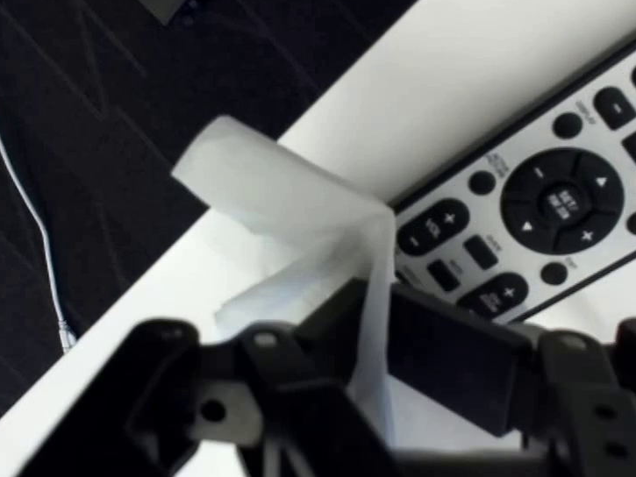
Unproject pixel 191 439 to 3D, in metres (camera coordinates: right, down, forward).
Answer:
(-0.025, 0.040, 0.126)

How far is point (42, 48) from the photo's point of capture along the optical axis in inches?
39.30

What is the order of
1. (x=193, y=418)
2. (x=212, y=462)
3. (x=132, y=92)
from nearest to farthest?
1. (x=193, y=418)
2. (x=212, y=462)
3. (x=132, y=92)

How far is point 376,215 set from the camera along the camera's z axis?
0.522 feet

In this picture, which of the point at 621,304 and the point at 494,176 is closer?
the point at 494,176

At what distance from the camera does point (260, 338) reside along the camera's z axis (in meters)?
0.125

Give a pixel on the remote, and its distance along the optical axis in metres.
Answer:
(614, 143), 0.176 metres

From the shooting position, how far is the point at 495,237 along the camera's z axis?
0.616 feet

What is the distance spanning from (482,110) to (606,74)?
0.107 feet

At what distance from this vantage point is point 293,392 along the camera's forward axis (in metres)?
0.100

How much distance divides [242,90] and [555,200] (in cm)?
84.6

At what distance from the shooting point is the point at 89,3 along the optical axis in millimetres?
961

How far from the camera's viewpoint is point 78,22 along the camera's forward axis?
38.39 inches

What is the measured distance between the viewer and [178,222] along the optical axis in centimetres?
107.3

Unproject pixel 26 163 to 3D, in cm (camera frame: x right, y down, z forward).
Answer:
(-50.7, -13.1, 107.5)

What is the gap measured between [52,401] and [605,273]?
21.0cm

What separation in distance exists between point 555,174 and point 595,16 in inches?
1.68

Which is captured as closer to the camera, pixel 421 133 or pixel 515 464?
pixel 515 464
